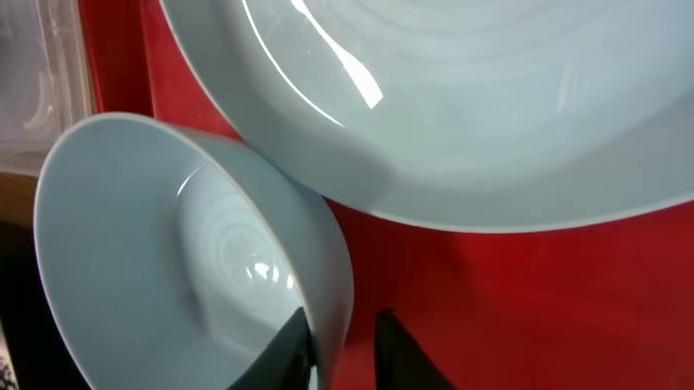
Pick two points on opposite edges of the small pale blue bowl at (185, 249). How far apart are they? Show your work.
True span: about 10.8 cm
Opposite edges: (37, 251), (347, 251)
Span in pixels = 347 - 37 = 310 px
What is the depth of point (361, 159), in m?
0.109
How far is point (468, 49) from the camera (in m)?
0.094
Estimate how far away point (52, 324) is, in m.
0.195
